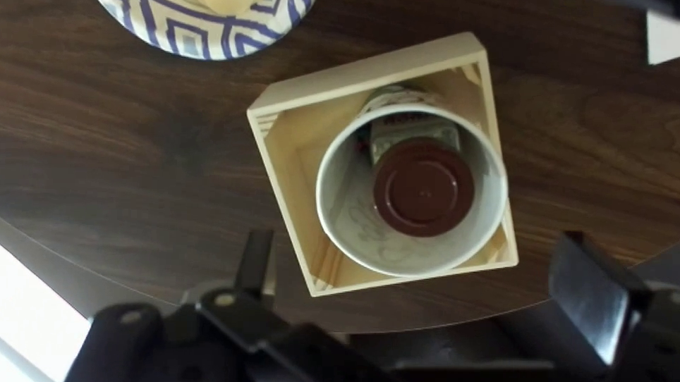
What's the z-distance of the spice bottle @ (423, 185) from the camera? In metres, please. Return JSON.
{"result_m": 0.239}
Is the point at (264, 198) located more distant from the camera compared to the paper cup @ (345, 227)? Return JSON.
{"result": true}
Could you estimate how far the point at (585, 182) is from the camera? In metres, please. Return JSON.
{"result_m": 0.353}
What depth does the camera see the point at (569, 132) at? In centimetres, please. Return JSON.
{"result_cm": 33.9}
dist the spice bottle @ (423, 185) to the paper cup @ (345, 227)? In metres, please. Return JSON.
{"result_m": 0.044}
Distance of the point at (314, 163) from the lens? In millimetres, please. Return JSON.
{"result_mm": 359}
